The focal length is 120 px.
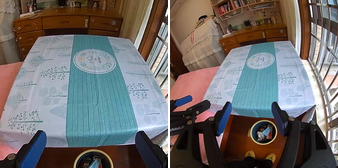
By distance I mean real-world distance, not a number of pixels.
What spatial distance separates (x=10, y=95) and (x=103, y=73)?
400mm

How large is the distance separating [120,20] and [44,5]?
1.087 meters

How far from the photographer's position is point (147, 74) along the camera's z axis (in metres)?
0.527

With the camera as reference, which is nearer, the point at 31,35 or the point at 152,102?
the point at 152,102

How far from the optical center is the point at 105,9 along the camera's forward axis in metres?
1.302

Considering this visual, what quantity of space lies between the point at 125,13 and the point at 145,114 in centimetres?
103.4

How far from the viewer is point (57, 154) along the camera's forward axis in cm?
82.2

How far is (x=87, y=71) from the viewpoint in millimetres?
508

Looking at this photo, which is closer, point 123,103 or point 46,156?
point 123,103

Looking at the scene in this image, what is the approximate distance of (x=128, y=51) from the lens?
66.7 cm

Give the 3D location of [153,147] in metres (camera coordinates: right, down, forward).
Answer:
(0.055, 0.048, 0.070)

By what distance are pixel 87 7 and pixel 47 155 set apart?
1.751 meters

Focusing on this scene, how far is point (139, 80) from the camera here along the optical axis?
0.490 metres

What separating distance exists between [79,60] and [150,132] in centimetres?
43.6

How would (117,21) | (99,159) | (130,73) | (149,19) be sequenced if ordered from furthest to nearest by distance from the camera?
(117,21)
(149,19)
(99,159)
(130,73)

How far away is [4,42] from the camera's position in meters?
1.109

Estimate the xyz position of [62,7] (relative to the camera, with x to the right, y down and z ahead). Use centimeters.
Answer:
(-29.7, -104.6, 132.8)

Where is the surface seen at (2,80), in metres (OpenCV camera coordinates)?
(-0.532, -0.045, 0.641)

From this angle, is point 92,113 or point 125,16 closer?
point 92,113

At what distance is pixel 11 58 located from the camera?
4.257 feet

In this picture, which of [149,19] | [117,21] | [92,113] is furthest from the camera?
[117,21]

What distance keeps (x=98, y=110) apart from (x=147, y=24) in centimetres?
91.2

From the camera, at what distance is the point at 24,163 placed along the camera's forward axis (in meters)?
0.062
